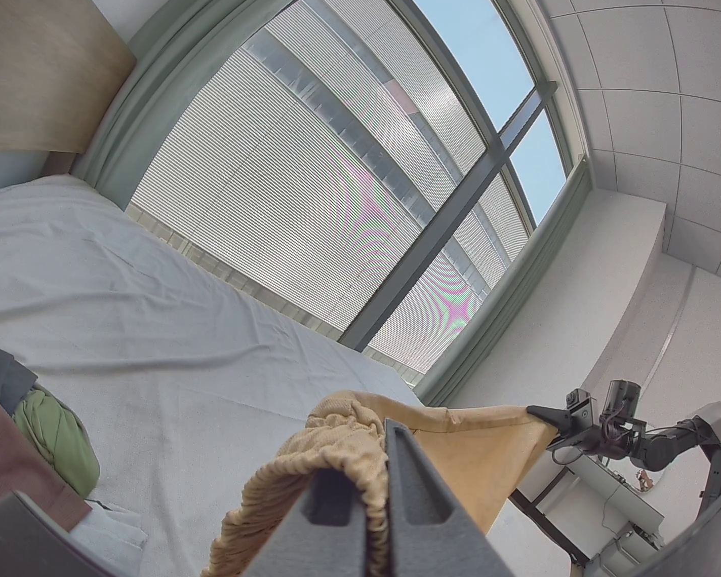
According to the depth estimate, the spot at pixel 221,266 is 1.10 m from the camera.
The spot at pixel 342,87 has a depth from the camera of 1.05 m.
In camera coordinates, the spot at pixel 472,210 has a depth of 1.59 m.
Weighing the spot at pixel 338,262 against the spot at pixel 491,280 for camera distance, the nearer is the spot at pixel 338,262.
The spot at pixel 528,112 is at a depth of 1.50 m.
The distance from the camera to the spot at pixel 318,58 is 0.95 m.
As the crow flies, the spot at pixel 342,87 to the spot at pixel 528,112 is 1.46 m.
